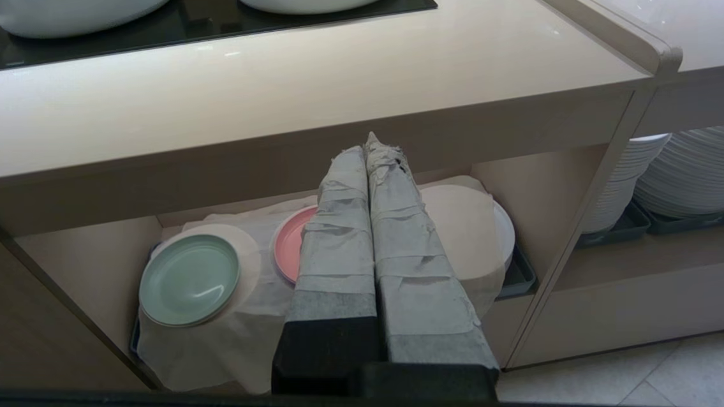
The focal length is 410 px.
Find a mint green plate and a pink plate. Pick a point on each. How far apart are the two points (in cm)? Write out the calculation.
Mint green plate: pixel (190, 278), depth ≈ 78.6 cm
Pink plate: pixel (286, 246), depth ≈ 81.3 cm
Gap in the image plane ≈ 19.2 cm
Depth gap = 81.3 - 78.6 = 2.7 cm
Distance = sqrt(gap in the image plane^2 + depth gap^2) = sqrt(19.2^2 + 2.7^2) = 19.4 cm
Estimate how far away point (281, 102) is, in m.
0.477
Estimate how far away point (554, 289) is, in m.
0.801
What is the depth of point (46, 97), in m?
0.535
